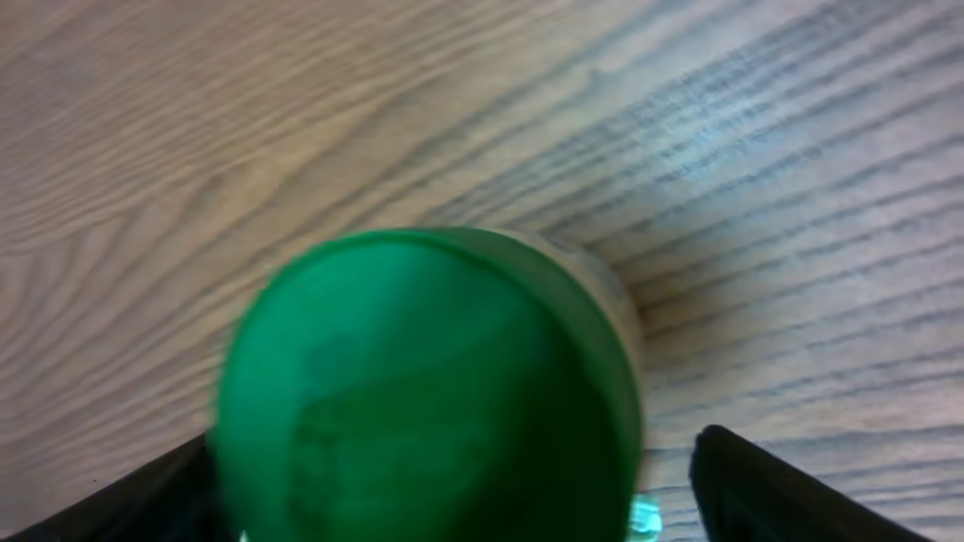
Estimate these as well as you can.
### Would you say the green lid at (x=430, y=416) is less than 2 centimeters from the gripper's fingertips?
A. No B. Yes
A. No

